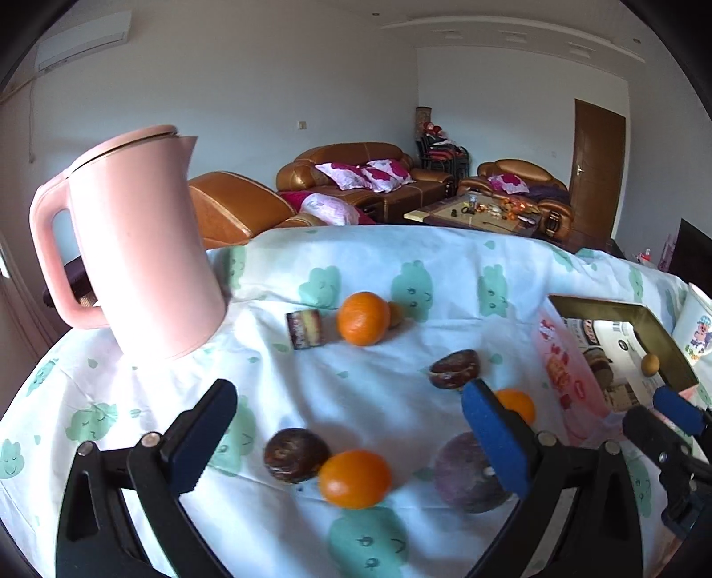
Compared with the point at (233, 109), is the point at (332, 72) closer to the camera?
no
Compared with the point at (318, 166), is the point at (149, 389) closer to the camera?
yes
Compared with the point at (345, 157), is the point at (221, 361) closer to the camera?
yes
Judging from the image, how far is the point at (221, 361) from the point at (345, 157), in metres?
approx. 2.83 meters
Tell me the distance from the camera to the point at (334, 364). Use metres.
approx. 0.22 meters
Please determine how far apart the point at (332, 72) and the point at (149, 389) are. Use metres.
approx. 3.39 meters
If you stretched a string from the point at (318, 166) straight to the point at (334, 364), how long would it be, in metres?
approx. 2.44 meters
